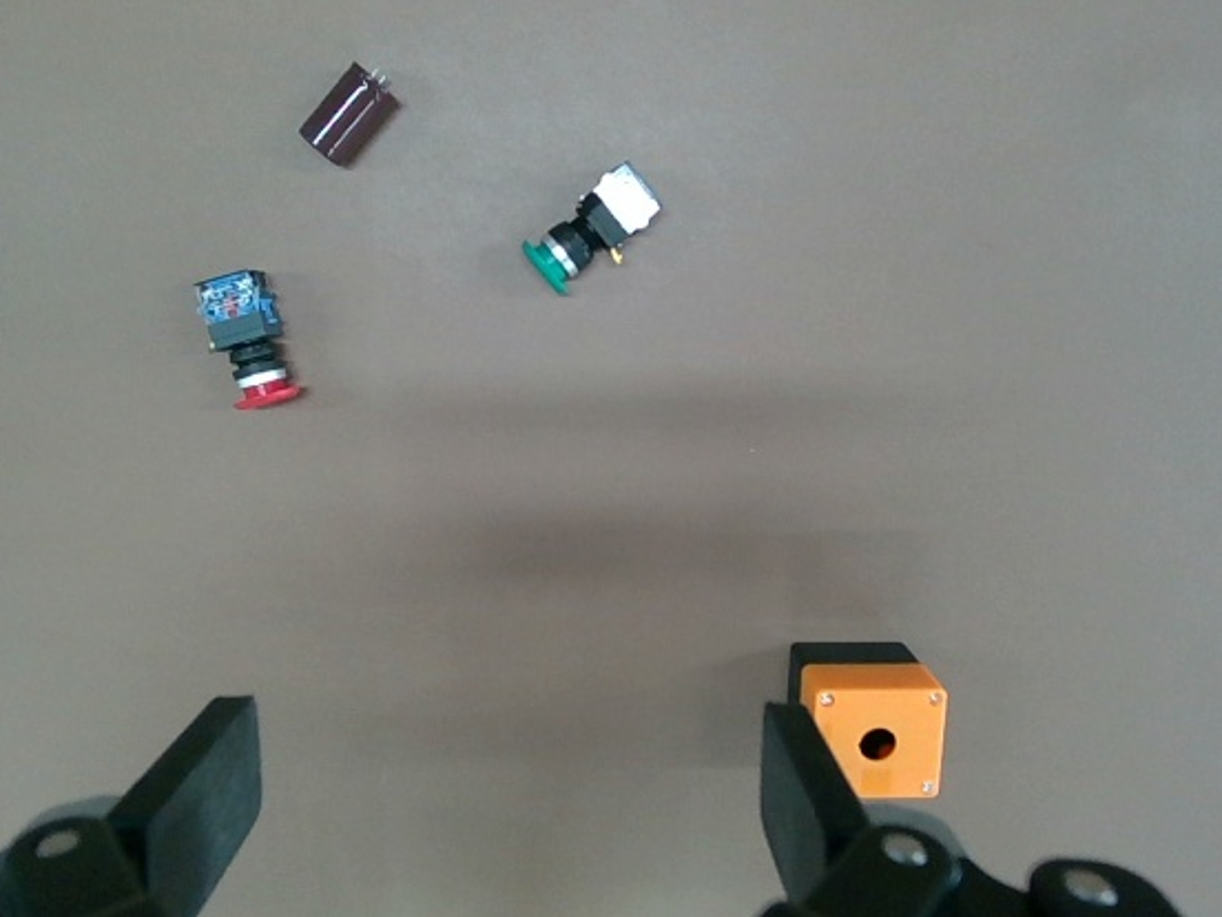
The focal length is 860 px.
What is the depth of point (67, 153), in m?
0.504
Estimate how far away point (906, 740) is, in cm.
50.7
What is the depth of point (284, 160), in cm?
50.5
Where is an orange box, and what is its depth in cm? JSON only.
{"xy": [882, 714], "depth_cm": 50.4}
